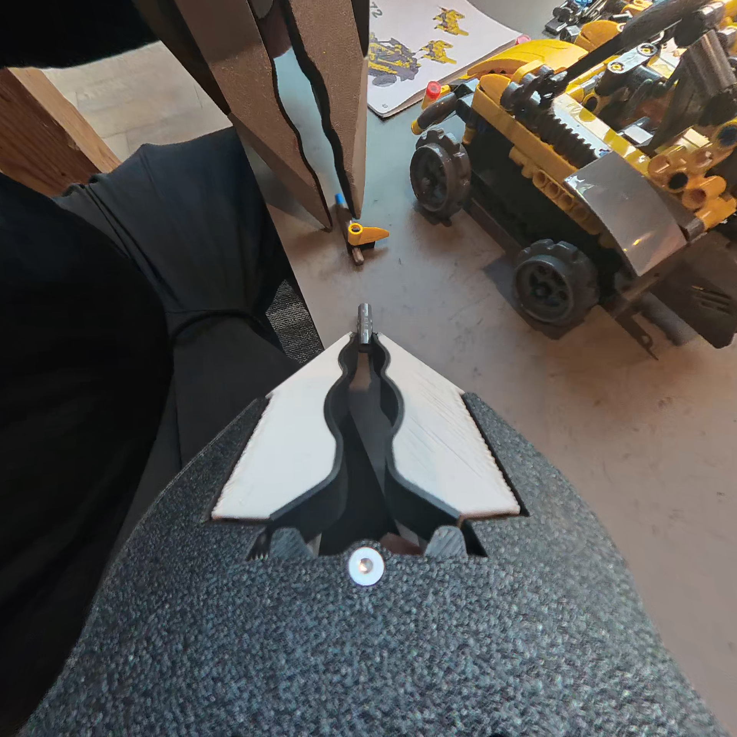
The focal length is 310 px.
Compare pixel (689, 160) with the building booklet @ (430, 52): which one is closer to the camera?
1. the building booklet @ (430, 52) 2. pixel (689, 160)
2
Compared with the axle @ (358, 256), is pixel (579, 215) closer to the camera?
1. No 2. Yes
2
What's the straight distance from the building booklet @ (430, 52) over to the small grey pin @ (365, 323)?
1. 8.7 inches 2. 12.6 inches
1
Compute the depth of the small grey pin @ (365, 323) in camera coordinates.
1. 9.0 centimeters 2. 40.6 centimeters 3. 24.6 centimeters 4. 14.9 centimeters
4
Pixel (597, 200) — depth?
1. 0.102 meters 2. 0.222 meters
1
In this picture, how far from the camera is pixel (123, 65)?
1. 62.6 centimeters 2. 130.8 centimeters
2
